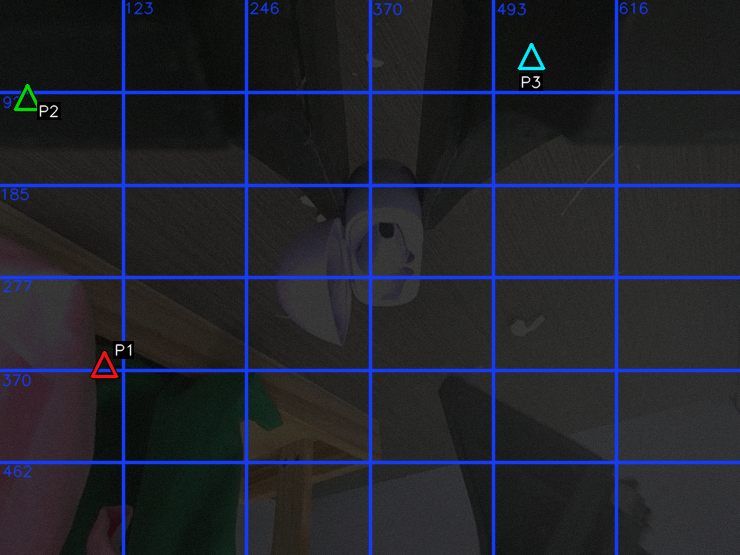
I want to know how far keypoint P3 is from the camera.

51 millimeters

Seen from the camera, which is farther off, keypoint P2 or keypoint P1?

keypoint P1

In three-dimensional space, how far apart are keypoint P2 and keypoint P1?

444 millimeters

